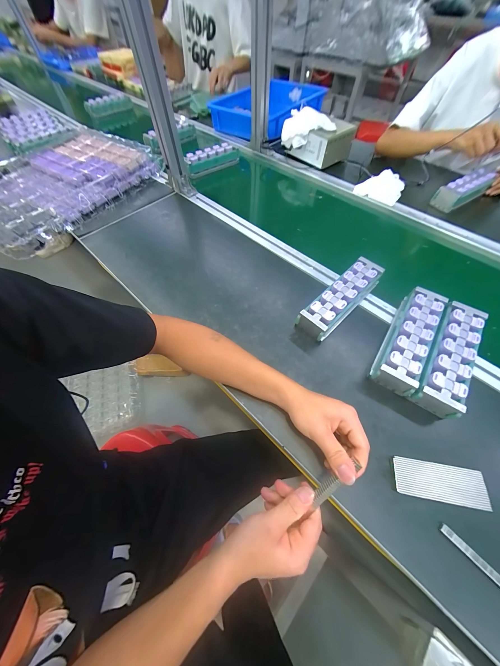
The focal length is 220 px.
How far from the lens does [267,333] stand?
41.0 cm

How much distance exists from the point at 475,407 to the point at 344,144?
2.457ft

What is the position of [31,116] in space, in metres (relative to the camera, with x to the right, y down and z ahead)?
(-0.795, -0.788, 0.811)

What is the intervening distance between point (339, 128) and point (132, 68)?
1.128 m

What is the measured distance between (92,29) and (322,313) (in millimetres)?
2276

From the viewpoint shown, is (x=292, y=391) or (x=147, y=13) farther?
(x=147, y=13)

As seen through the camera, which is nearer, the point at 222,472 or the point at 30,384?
the point at 30,384

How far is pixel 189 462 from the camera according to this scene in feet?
1.427

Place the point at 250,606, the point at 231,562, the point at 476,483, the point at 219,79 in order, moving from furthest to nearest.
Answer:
the point at 219,79 > the point at 250,606 > the point at 476,483 > the point at 231,562

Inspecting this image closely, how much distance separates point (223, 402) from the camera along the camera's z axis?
1050 millimetres

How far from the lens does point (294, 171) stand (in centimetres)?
71.2

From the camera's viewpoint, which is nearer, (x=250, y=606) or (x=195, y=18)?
(x=250, y=606)

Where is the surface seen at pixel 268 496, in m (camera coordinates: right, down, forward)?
(0.024, 0.212, 0.289)

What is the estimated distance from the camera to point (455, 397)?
1.008 ft

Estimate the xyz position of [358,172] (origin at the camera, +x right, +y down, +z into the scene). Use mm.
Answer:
(329, -489, 676)

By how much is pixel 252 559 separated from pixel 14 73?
2.598m

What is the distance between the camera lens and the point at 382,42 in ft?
4.852

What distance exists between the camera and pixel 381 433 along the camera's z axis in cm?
32.8

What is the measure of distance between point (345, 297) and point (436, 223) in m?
0.413

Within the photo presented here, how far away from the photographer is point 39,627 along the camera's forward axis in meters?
0.234

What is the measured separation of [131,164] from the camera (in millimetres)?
633

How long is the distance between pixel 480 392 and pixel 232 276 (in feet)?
1.609

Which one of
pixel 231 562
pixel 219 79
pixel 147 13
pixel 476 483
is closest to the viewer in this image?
pixel 231 562
